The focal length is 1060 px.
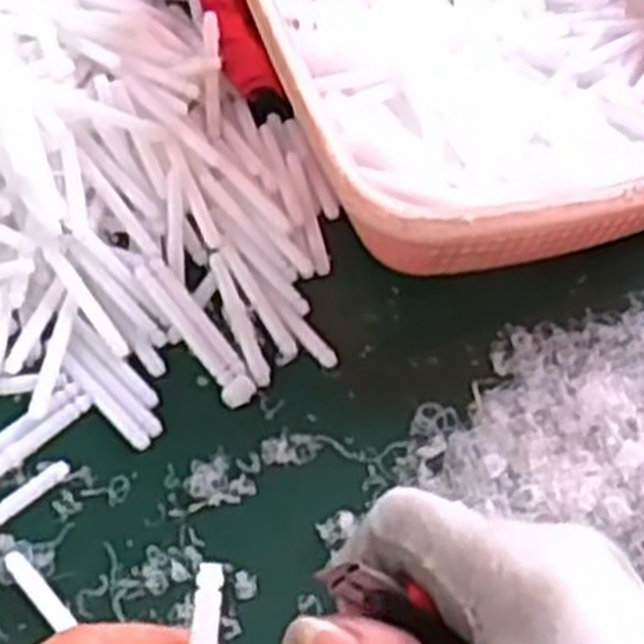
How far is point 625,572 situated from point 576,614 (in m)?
0.040

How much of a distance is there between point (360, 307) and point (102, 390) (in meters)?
0.106

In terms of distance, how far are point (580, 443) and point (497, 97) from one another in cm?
15.0

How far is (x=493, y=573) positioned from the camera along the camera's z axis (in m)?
0.263

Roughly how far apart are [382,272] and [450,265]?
0.103 feet

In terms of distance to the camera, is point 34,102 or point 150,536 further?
point 34,102

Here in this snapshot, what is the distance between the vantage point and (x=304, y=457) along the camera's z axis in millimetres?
395

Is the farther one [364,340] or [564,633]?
[364,340]

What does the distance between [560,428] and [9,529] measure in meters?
0.198

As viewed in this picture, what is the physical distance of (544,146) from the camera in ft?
1.400

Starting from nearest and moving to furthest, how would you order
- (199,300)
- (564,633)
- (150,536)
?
(564,633) < (150,536) < (199,300)

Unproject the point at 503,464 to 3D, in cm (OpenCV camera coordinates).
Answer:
(6.5, 5.1, 38.0)

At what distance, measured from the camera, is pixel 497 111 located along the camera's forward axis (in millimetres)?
434

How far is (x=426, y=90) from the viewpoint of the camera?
1.441ft

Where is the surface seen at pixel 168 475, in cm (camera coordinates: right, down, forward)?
(-5.5, 5.5, 38.9)

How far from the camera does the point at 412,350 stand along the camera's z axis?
422 millimetres

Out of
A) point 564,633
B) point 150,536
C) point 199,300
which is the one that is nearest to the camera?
point 564,633

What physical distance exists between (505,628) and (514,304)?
19.5cm

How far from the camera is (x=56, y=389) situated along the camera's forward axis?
39.9 cm

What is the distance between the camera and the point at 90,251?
41.8 centimetres

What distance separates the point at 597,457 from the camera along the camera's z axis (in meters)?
0.382

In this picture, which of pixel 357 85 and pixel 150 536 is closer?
pixel 150 536

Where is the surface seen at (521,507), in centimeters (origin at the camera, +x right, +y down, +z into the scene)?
(6.9, 6.4, 37.2)
